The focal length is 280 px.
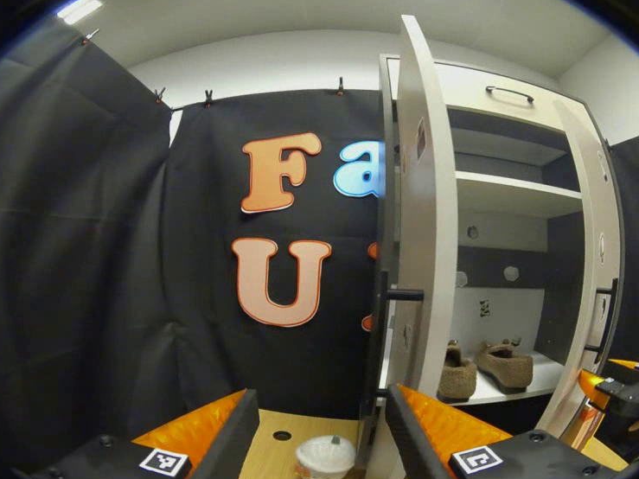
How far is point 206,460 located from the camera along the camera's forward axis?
0.060 metres

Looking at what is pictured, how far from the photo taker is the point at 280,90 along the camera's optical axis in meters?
1.028

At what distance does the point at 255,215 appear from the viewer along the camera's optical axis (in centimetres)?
87.4

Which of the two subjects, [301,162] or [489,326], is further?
[301,162]

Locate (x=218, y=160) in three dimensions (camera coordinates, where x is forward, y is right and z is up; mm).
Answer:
(942, -371, 340)

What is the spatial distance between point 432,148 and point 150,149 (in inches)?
39.31

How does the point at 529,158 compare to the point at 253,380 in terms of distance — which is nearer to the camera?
the point at 529,158

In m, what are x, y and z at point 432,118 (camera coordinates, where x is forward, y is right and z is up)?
(0.174, 0.082, 0.103)

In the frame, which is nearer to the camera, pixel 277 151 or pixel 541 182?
pixel 541 182

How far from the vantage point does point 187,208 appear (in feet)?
2.873

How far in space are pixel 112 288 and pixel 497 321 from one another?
3.597 ft

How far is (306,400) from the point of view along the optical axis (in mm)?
782

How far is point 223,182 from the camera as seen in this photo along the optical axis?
3.008 feet

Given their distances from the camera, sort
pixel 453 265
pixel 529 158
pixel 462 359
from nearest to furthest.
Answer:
pixel 453 265, pixel 462 359, pixel 529 158

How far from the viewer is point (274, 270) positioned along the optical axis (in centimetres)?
83.0

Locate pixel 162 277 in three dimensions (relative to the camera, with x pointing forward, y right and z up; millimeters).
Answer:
(771, -502, -128)

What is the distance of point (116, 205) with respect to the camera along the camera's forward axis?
2.158ft

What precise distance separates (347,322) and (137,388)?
2.299 ft

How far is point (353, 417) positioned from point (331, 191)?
2.815ft

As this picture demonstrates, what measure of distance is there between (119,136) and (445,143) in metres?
0.959

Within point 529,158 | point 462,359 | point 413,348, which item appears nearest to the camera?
point 413,348

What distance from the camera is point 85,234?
0.538m

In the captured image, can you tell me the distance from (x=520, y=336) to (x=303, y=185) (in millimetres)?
863
